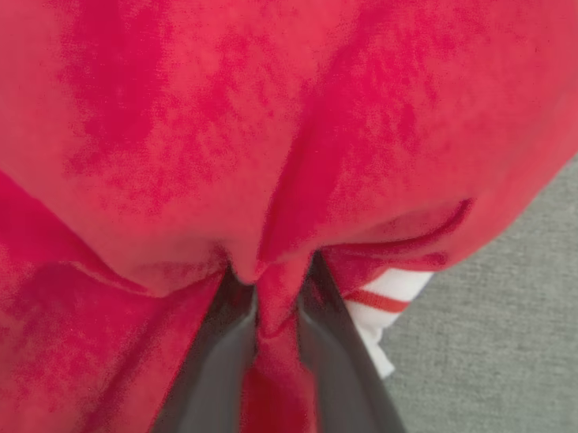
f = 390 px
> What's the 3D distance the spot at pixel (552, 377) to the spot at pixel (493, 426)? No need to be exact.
Around 21 millimeters.
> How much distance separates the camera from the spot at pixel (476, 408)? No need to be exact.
Around 105 millimeters.
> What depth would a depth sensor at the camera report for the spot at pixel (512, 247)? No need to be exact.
Around 109 millimeters.
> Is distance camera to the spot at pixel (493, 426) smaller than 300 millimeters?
Yes.
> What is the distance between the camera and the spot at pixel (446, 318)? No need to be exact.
Around 108 millimeters.
